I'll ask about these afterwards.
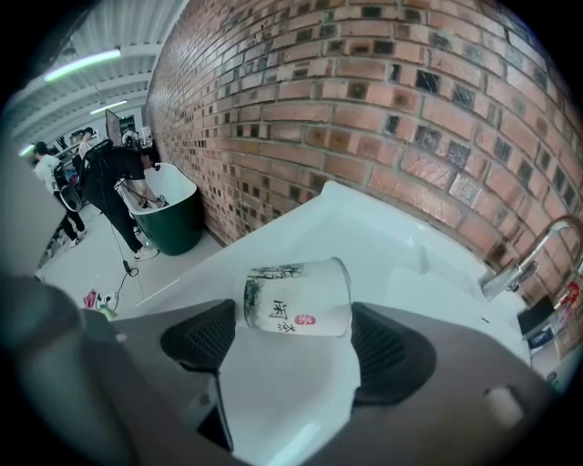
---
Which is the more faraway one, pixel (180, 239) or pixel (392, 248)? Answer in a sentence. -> My answer is pixel (180, 239).
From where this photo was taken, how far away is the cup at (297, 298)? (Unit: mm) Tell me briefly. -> 85 mm from the camera.
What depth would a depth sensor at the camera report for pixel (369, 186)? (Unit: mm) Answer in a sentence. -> It's roughly 300 mm from the lens.
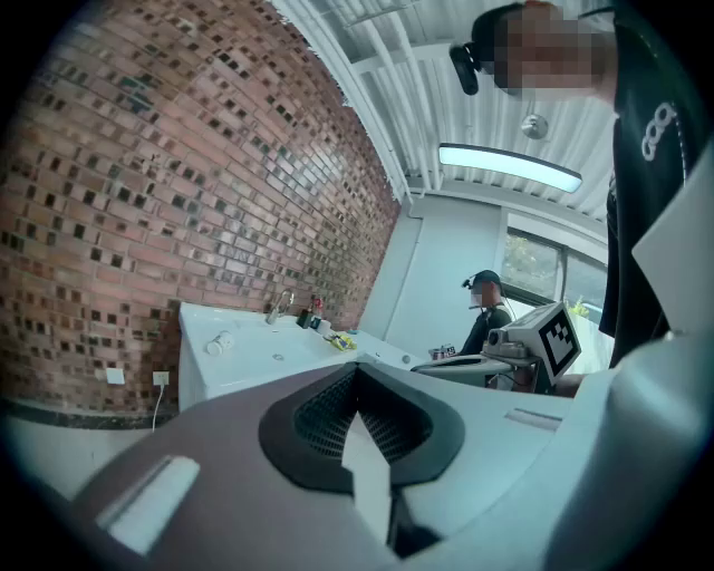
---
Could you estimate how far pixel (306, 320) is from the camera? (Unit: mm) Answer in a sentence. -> It's 1163 mm away.
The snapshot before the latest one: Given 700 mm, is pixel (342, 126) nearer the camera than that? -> yep
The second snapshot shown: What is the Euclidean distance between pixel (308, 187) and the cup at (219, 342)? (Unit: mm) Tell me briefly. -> approx 970 mm
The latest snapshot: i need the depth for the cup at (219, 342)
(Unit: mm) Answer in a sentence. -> I'd estimate 457 mm.
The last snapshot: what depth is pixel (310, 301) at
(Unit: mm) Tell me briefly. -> Roughly 1300 mm.
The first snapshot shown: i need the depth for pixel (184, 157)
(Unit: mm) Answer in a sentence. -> Its depth is about 985 mm.
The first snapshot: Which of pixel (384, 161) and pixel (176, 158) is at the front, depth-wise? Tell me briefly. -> Pixel (384, 161), I think.
